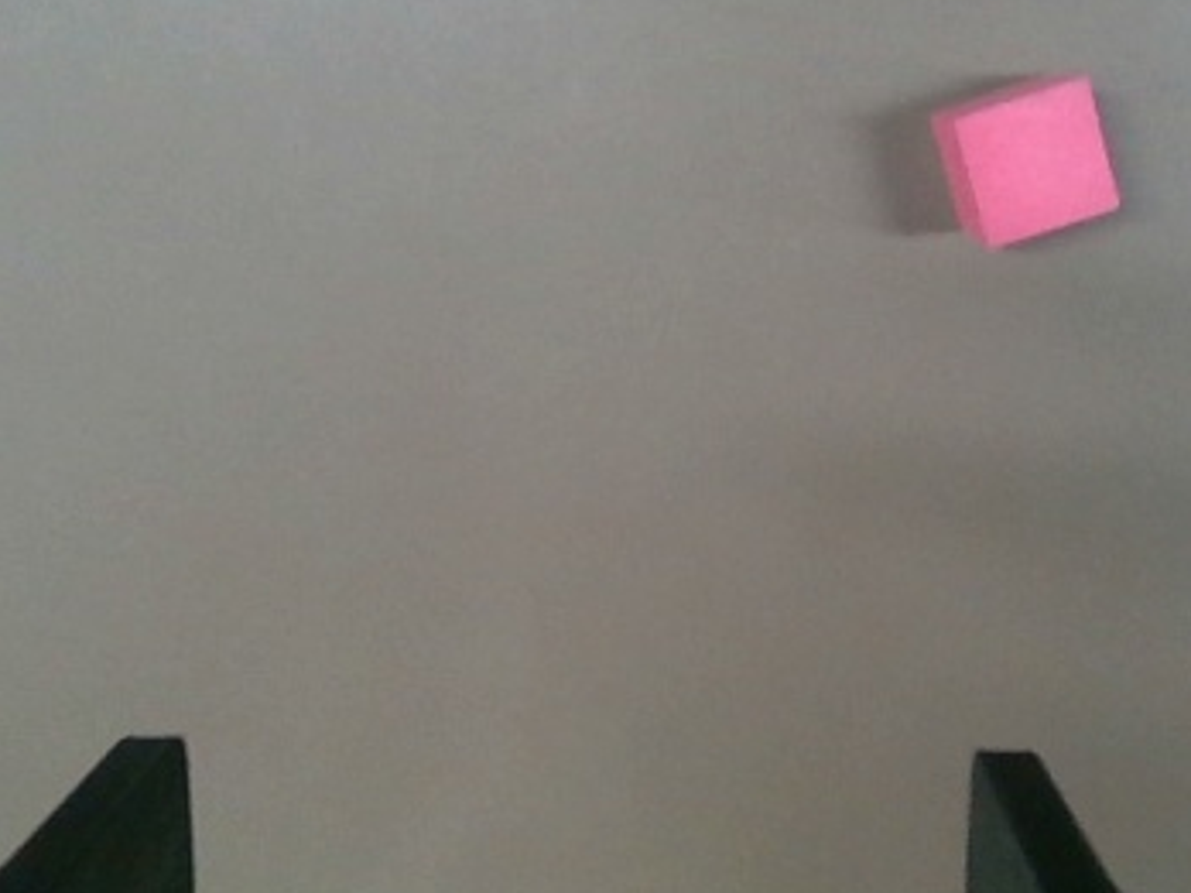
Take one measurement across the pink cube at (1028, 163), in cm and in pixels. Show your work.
Real span ~ 6.5 cm
Edges: (1007, 86), (1047, 231)
Span in pixels = sqrt((1047 - 1007)**2 + (231 - 86)**2) = 150 px
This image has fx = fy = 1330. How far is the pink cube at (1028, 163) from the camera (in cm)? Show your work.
Distance = focal length * real span / span in pixels = 1330 * 6.5 / 150 = 57.6 cm
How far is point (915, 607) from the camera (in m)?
0.68
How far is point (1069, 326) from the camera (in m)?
0.64
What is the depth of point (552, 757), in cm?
69.8
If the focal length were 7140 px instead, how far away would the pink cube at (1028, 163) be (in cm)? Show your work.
Distance = focal length * real span / span in pixels = 7140 * 6.5 / 150 = 309.4 cm
